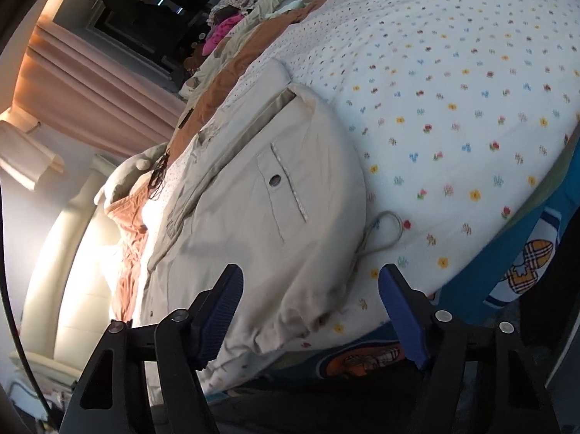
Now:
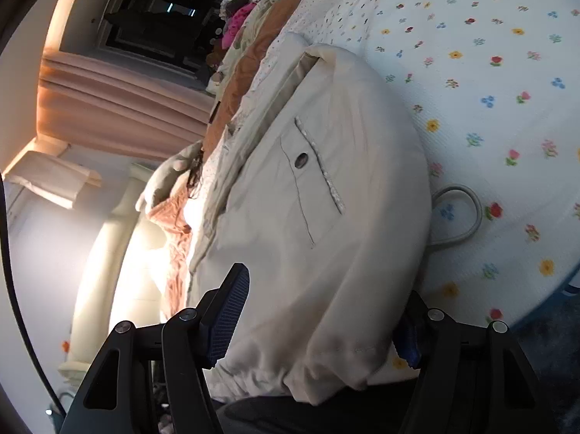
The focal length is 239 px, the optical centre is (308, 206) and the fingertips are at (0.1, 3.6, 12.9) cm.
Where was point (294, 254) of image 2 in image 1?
[265, 249]
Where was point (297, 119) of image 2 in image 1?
[273, 145]
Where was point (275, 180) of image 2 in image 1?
[250, 193]
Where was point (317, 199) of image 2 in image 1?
[288, 211]
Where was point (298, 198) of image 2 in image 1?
[271, 209]
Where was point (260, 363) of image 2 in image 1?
[236, 328]
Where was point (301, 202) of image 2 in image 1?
[274, 212]
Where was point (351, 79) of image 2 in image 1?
[325, 128]
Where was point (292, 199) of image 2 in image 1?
[265, 209]
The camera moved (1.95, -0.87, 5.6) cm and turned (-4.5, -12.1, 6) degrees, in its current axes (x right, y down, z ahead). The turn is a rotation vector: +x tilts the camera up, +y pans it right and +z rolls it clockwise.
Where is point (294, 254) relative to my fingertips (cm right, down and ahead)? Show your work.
Same point in image 1: (265, 249)
Lens distortion: small
Corrected for the turn = (265, 249) rotated by (4.5, 12.1, -6) degrees = (320, 231)
Disparity in x = 320 - 294 = 26 px
Pixels from centre = 320 - 308 = 12 px
Depth = (focal length * move right - pixels from centre * move ahead) / disparity = (239 * 1.95 - 12 * 5.6) / 26 = (466.05 - 67.2) / 26 = 398.85 / 26 = 15.3 cm
Right of the camera = (x - centre x) * depth / focal length = (294 - 308) * 15.3 / 239 = -0.9 cm
Down from the camera = (y - centre y) * depth / focal length = (254 - 206) * 15.3 / 239 = 3.1 cm
Offset = (right, down, depth) - fingertips = (-0.9, 3.1, 15.3) - (0.1, 3.6, 12.9) = (-1.0, -0.5, 2.4) cm
Between the fingers? no
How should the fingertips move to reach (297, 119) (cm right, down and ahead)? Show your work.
Same point in image 1: (273, 145)
Lens distortion: small
Corrected for the turn = (273, 145) rotated by (4.5, 12.1, -6) degrees = (316, 127)
Disparity in x = 316 - 297 = 19 px
Pixels from centre = 316 - 308 = 8 px
Depth = (focal length * move right - pixels from centre * move ahead) / disparity = (239 * 1.95 - 8 * 5.6) / 19 = (466.05 - 44.8) / 19 = 421.25 / 19 = 22.2 cm
Right of the camera ~ -1.1 cm
Down from the camera ~ -8.6 cm
Offset = (right, down, depth) - fingertips = (-1.1, -8.6, 22.2) - (0.1, 3.6, 12.9) = (-1.2, -12.2, 9.3) cm
Between the fingers? no
